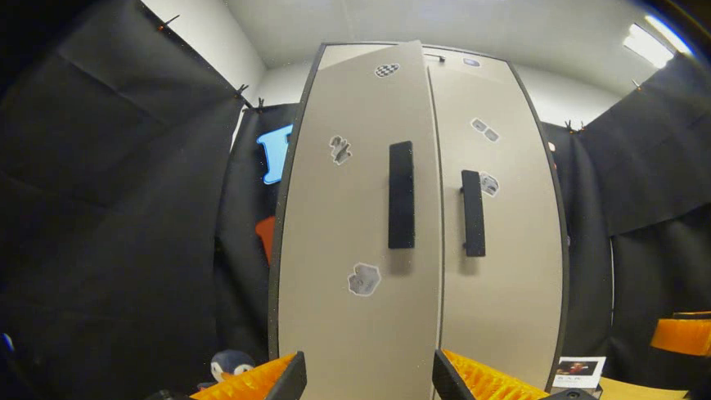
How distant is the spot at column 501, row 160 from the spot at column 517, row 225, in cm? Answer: 13.6 centimetres.
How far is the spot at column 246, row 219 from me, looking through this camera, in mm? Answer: 1139 millimetres.
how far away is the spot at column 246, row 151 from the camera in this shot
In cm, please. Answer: 132.5 centimetres.
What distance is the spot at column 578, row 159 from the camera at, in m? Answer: 0.945 metres.
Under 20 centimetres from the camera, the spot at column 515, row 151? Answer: Nope.
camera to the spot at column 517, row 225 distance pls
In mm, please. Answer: 385 millimetres.
